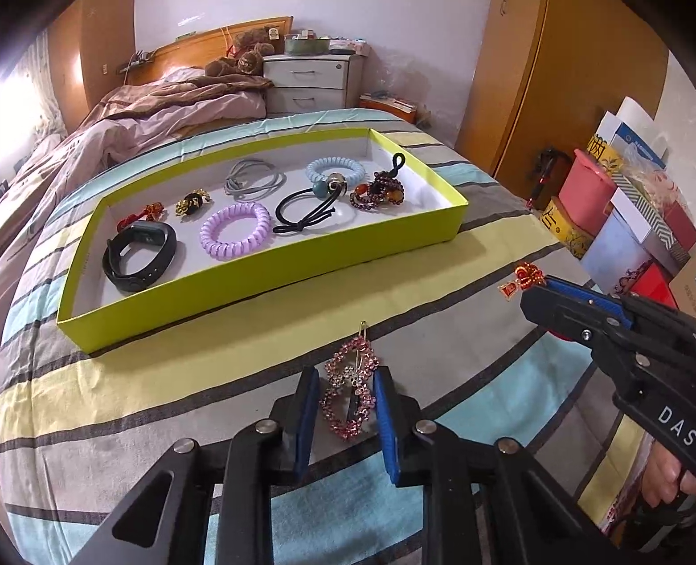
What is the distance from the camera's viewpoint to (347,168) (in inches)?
9.82

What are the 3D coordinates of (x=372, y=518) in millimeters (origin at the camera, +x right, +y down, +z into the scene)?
(10, 97, 82)

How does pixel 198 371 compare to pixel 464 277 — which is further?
pixel 464 277

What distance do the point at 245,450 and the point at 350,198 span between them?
0.632 feet

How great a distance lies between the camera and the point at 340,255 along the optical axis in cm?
15.5

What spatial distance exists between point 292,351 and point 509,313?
138 mm

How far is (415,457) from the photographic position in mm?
64

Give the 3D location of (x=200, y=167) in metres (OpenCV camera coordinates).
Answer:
(-0.133, -0.107, 0.207)

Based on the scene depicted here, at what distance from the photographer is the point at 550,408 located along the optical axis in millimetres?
113

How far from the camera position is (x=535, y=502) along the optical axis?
4.1cm

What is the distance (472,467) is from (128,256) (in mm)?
242

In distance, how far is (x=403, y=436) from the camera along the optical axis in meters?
0.069

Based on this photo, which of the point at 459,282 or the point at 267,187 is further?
the point at 267,187

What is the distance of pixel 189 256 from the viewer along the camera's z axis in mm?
163

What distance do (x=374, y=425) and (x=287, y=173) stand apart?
0.713ft

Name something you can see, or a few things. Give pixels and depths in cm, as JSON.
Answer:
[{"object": "green tray", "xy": [271, 277], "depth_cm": 14.4}, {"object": "striped bed", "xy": [128, 415], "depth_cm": 9.5}, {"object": "pink rhinestone hair clip", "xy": [351, 393], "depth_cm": 11.9}]

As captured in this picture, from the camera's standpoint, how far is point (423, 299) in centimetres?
15.9
